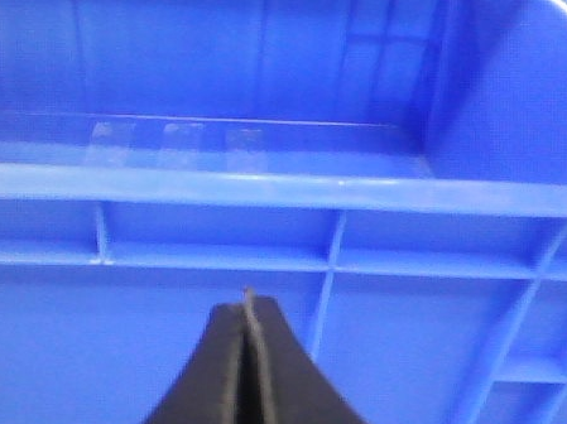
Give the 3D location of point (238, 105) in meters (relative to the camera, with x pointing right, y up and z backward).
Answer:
(-0.037, 0.087, -0.502)

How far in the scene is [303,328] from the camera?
0.704 feet

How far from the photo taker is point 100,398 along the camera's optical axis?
0.231 metres

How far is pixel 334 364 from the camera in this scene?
0.743ft

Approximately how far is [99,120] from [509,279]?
372 mm

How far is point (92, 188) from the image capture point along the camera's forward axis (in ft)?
0.548

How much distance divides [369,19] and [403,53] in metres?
0.041

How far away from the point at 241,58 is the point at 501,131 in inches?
7.96

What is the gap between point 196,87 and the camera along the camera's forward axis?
489 millimetres

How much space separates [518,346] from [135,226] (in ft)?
0.460

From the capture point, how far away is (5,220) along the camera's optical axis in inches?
6.89

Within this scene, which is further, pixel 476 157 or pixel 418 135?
pixel 418 135

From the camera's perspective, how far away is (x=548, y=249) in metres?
0.196

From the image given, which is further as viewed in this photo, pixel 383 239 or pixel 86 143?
pixel 86 143

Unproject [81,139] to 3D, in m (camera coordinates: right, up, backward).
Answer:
(-0.156, 0.056, -0.468)

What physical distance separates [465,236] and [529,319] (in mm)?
47

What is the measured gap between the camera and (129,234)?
0.603ft

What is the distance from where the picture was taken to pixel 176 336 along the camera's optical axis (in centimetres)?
21.3

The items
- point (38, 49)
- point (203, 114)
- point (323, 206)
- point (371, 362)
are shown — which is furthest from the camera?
point (203, 114)

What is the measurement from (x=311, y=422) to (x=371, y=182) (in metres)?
0.113

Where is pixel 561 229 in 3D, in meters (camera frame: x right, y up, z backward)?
(0.081, -0.005, -0.191)

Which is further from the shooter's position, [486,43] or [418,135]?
[418,135]

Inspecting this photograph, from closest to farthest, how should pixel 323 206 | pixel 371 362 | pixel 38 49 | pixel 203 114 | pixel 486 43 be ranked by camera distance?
pixel 323 206 < pixel 371 362 < pixel 486 43 < pixel 38 49 < pixel 203 114
